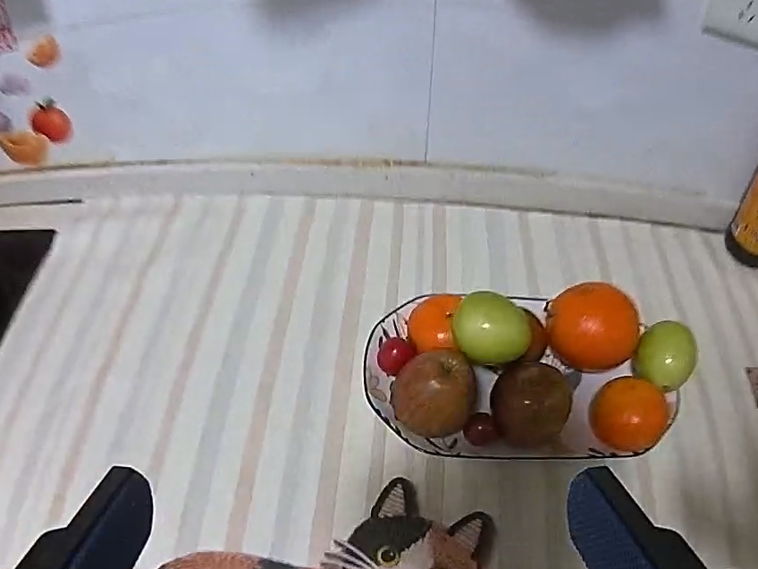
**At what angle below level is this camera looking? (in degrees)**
49

